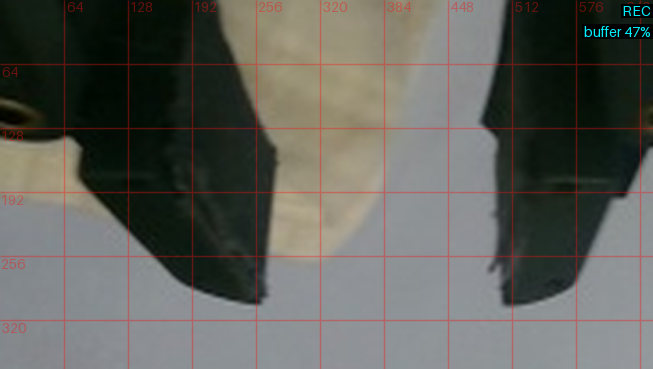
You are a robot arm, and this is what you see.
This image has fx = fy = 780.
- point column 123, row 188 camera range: 8.3 centimetres
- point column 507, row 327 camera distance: 19.2 centimetres
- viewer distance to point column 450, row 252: 18.4 centimetres
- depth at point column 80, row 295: 19.6 centimetres
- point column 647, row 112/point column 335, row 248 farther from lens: point column 335, row 248
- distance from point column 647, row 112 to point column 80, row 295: 15.7 centimetres
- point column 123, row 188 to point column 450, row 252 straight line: 11.4 centimetres
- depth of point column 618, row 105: 7.1 centimetres
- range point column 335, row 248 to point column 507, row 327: 4.9 centimetres
